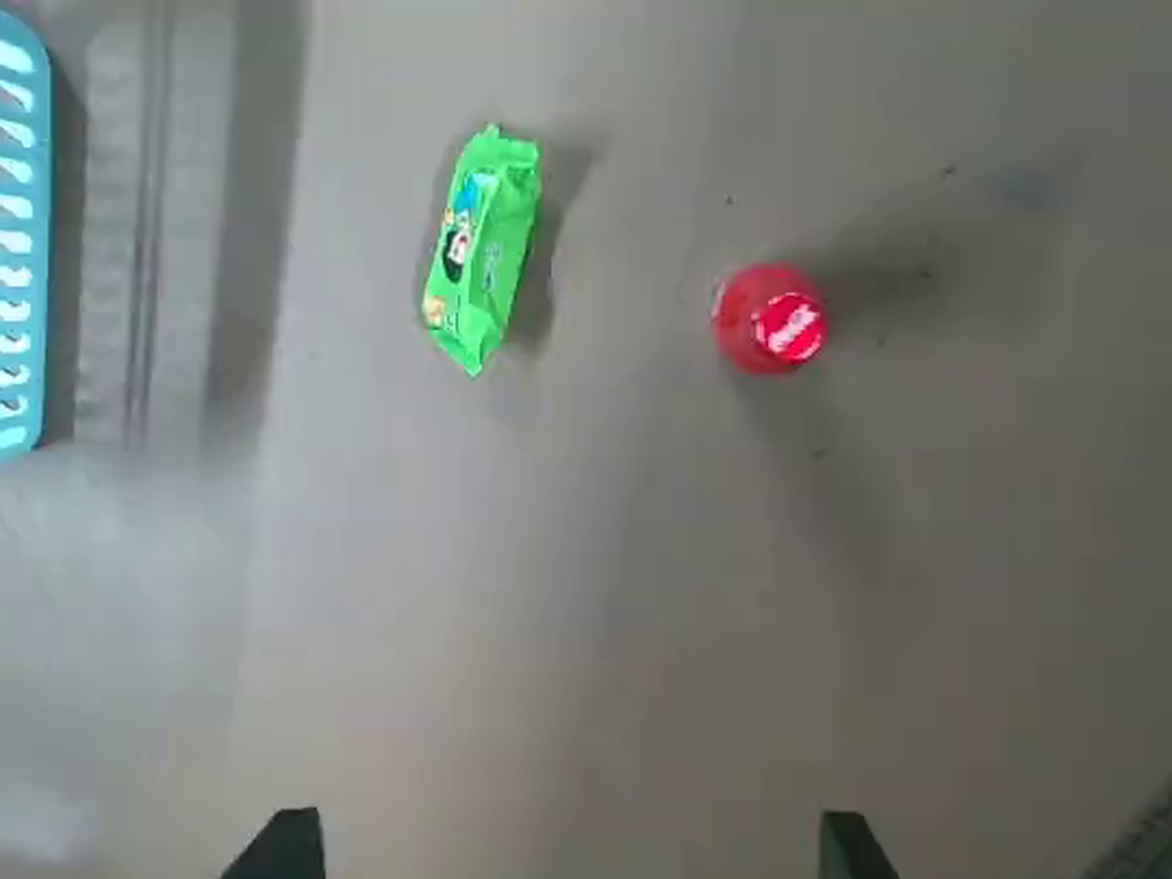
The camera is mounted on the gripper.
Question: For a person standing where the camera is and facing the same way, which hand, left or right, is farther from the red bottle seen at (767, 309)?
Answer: left

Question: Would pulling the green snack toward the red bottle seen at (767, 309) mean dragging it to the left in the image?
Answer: no

